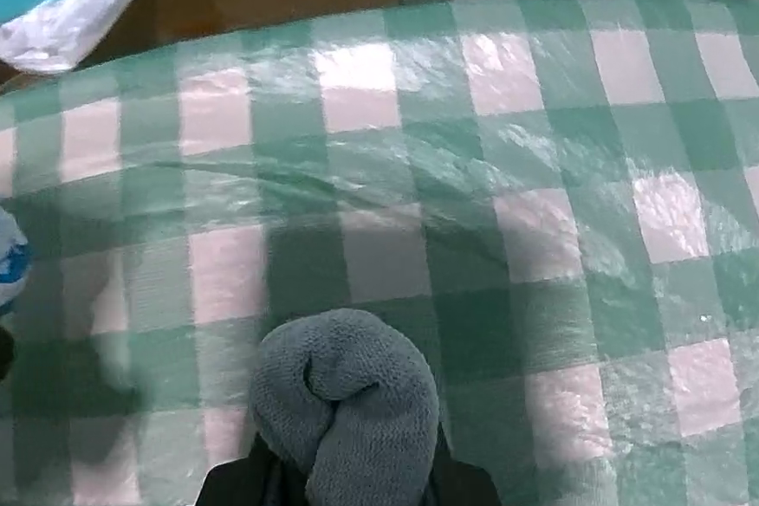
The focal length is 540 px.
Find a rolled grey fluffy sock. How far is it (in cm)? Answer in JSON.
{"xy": [340, 449], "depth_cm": 9.0}
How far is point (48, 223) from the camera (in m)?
0.21
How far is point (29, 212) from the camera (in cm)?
20.8
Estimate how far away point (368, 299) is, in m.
0.20
